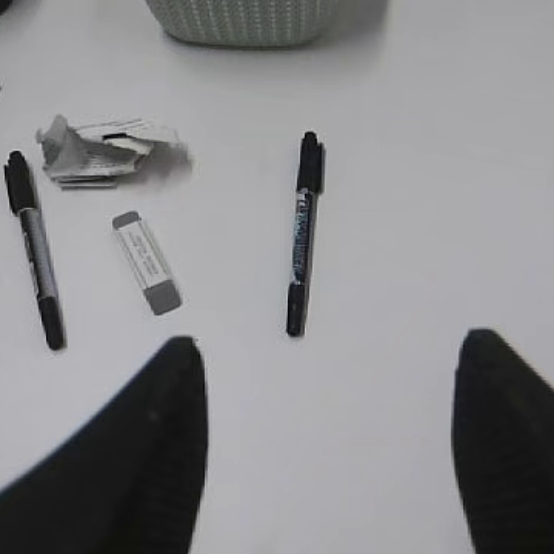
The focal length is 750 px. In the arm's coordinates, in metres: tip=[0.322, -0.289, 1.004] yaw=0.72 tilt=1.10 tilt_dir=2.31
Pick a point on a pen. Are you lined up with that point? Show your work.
Pen: pixel (302, 230)
Where the gripper would land if it went straight down: below the picture
Error right in the picture ~ -0.020 m
Error up in the picture ~ 0.202 m
Picture right, in the arm's axes = (cos(yaw), sin(yaw)) = (cos(0.72), sin(0.72)) = (0.752, 0.659)
Picture up, in the arm's axes = (-sin(yaw), cos(yaw)) = (-0.659, 0.752)
Move = error right * picture right + error up * picture up = -0.020 * (0.752, 0.659) + 0.202 * (-0.659, 0.752) = (-0.148, 0.139) m
Goal = tip + move = (0.322, -0.289) + (-0.148, 0.139) = (0.174, -0.150) m
Distance to move = sqrt((-0.148)**2 + 0.139**2) = 0.203 m
Lined up (within 0.02 m)? 0.203 >= 0.02, so no
